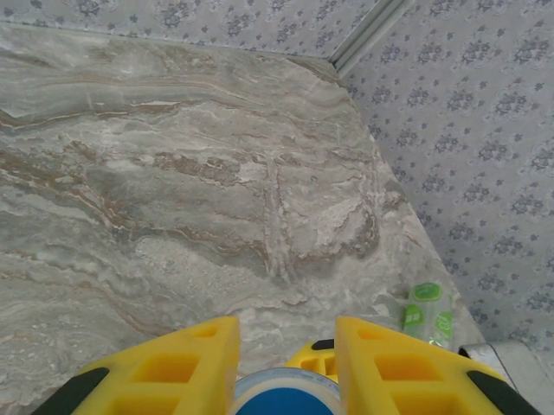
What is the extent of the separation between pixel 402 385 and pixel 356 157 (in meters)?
0.629

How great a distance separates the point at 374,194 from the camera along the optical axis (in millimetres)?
642

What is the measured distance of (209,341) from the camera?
0.245ft

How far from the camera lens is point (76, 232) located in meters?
0.339

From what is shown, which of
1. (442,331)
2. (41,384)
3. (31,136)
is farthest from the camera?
(442,331)

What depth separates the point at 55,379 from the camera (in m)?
0.283

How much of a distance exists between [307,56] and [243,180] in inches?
15.77

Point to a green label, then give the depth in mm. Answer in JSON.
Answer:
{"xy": [415, 316], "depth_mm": 520}

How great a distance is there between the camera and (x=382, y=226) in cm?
61.6

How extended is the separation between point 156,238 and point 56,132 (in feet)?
0.520

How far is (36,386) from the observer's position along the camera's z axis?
0.901 ft

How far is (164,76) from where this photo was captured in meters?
0.486

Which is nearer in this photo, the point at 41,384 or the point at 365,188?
the point at 41,384

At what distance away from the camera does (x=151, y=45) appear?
497mm

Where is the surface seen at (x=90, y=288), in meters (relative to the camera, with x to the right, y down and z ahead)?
(-0.184, 0.078, 0.325)

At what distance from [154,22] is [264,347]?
0.483 m

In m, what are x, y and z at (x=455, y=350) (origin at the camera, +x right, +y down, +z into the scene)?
(0.304, 0.248, 0.585)

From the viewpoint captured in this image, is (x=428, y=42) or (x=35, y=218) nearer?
(x=35, y=218)
